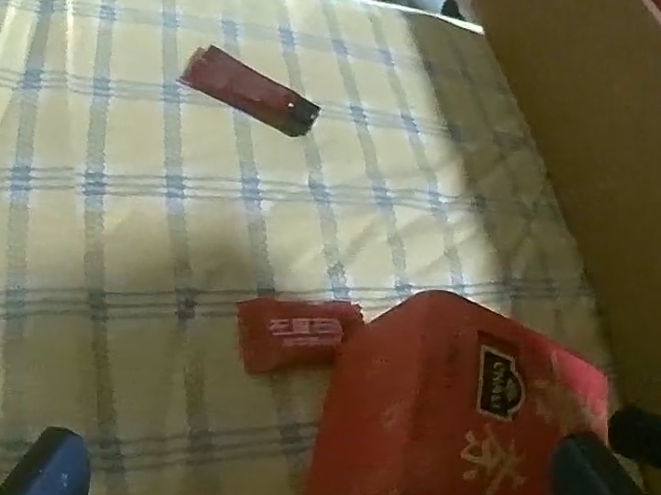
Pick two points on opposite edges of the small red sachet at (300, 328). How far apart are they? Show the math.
Real span ≈ 2.3 cm
Edge pixels: (298, 299), (304, 366)
Span in pixels = √((304 − 298)² + (366 − 299)²) = 67 px
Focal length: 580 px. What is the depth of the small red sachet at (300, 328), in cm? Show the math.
Depth = focal length × real span / span in pixels = 580 × 2.3 / 67 = 19.9 cm
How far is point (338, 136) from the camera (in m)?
0.25
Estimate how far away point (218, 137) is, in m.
0.22
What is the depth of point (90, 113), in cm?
19.8
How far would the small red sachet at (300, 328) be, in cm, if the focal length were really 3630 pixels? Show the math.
Depth = focal length × real span / span in pixels = 3630 × 2.3 / 67 = 124.6 cm
